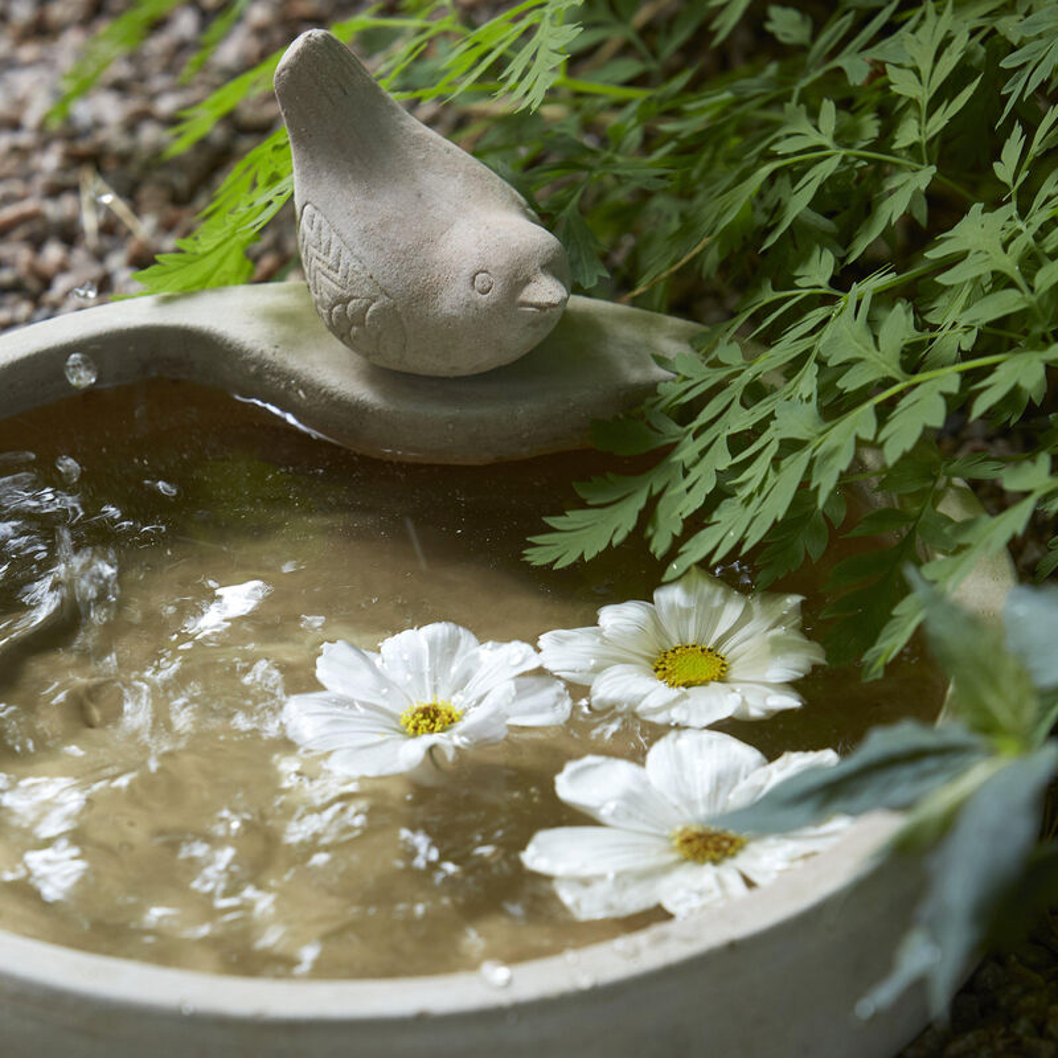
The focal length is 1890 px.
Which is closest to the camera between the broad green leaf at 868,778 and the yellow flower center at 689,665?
broad green leaf
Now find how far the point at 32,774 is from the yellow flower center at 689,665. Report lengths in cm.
15.0
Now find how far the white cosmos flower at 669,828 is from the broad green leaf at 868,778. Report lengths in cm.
7.0
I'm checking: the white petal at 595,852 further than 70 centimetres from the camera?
no
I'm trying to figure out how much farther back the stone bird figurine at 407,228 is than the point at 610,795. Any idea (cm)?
9.6
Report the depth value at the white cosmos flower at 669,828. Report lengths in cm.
38.9
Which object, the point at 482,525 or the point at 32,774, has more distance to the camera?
point at 482,525
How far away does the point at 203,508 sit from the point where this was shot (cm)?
50.0
